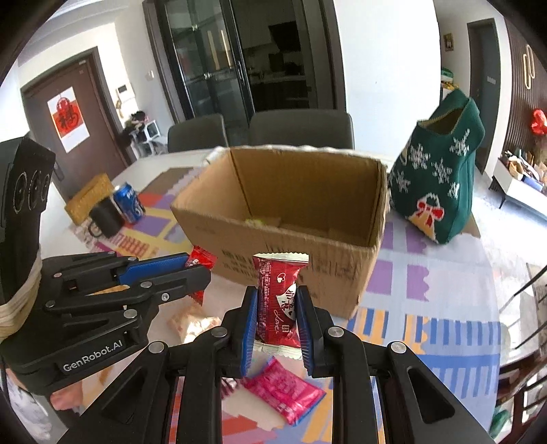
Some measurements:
estimated 3D distance, the dark-red packet at column 279, row 302 to point column 397, row 185: 31.9 cm
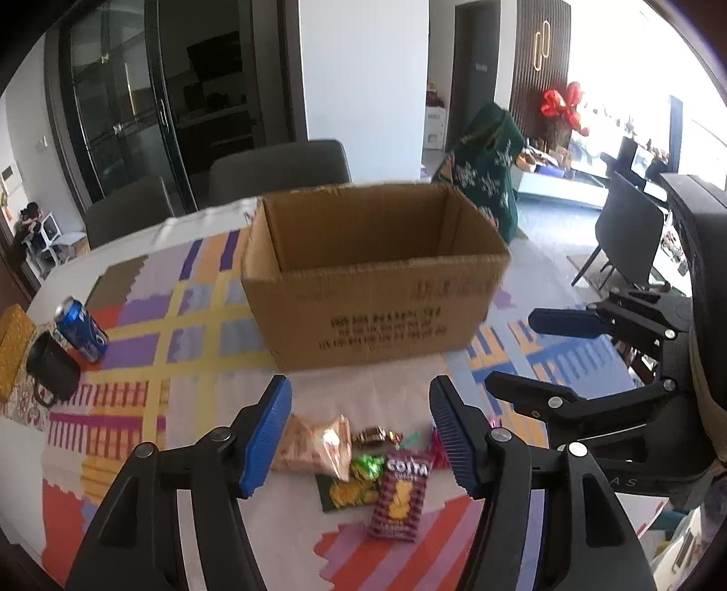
estimated 3D distance, the loose snacks at column 363, row 459 to the box at column 373, row 282: 15.3 cm
